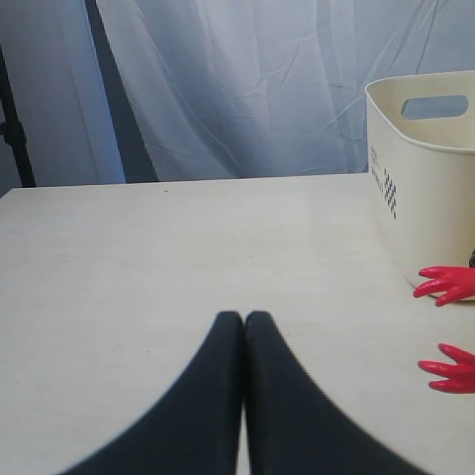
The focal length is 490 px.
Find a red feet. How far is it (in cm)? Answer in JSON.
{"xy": [473, 375], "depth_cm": 24.8}
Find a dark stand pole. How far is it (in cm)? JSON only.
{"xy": [11, 129], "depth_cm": 78.6}
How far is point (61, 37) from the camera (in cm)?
97.1
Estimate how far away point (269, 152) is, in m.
0.883
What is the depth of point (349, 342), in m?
0.391
